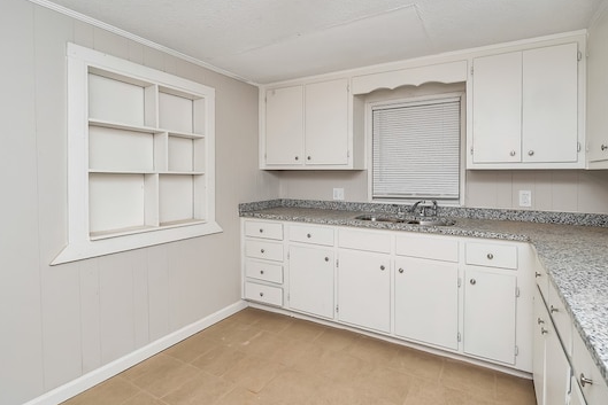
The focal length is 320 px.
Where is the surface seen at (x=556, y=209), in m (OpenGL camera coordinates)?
(1.87, -0.05, -2.33)

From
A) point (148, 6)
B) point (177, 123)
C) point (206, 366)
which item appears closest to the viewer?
point (148, 6)

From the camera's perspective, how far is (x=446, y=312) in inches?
86.7

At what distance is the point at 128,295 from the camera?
88.8 inches

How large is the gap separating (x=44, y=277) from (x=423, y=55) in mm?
2894

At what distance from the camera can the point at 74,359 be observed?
6.49ft

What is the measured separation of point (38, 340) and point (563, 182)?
11.5 feet

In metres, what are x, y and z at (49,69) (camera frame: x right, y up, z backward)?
(-1.40, 0.74, -1.84)

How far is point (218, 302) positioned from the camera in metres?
2.95

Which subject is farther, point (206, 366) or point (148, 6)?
point (206, 366)

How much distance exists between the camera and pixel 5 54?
5.51 feet

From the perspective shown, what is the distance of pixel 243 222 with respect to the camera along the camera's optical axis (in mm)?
3180

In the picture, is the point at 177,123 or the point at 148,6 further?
the point at 177,123

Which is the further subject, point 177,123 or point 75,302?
point 177,123

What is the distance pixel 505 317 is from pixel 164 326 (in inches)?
93.3

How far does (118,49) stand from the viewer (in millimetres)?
2150

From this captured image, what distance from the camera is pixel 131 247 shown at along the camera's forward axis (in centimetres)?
225

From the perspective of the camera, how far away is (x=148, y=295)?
2386 millimetres

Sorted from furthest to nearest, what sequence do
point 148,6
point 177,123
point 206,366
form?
point 177,123
point 206,366
point 148,6

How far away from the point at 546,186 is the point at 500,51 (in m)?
1.05

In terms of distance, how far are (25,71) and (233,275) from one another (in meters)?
2.09

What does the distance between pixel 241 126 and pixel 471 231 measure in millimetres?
2198

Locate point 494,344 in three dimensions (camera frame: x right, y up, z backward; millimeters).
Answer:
(1228, -915, -2048)
